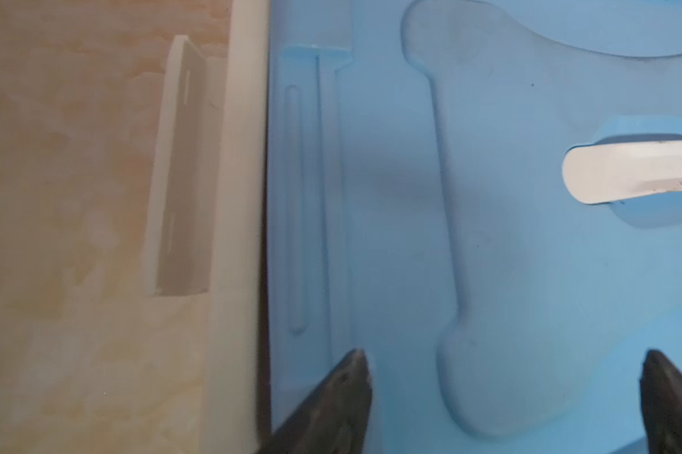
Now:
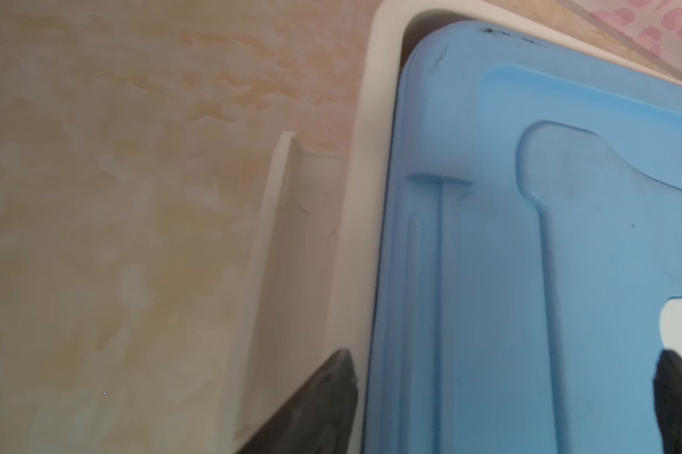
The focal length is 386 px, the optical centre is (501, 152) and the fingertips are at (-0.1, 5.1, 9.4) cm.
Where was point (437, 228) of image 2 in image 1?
[316, 97]
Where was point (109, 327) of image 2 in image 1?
[84, 265]
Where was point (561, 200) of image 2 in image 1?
[448, 65]
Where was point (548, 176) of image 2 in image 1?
[434, 43]
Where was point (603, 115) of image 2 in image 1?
out of view
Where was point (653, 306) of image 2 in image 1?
[553, 154]
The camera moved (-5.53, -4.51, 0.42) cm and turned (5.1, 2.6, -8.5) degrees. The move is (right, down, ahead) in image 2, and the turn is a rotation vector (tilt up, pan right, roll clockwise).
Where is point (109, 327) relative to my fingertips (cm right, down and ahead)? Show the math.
In image 1: (84, 265)
Lens distortion: small
With the camera's turn undone = (84, 265) rotated by (-5.1, -2.6, 8.5) degrees = (17, 240)
Parallax in x = 17 - 109 = -92 px
Pixels from centre = 17 - 501 = -484 px
Depth = (focal length * move right - pixels from centre * move ahead) / parallax = (386 * (-5.53) - (-484) * 0.42) / (-92) = (-2134.58 - (-203.28)) / (-92) = -1931.3 / (-92) = 21.0 cm
Right of the camera ~ -21.4 cm
Down from the camera ~ 9.0 cm
From the fingertips = (right, down, depth) - fingertips = (-21.4, 9.0, 21.0) - (-0.1, 5.1, 9.4) = (-21.3, 3.9, 11.6) cm
If I closed now, would that point be between the fingertips? no
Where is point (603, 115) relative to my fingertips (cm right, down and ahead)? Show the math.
In image 1: out of view, so can't triangulate
Depth by eye ~ 19.6 cm
Right of the camera ~ 5.2 cm
Down from the camera ~ -1.7 cm
From the fingertips = (right, down, depth) - fingertips = (5.2, -1.7, 19.6) - (-0.1, 5.1, 9.4) = (5.3, -6.8, 10.2) cm
If I closed now, would that point be between the fingertips? no
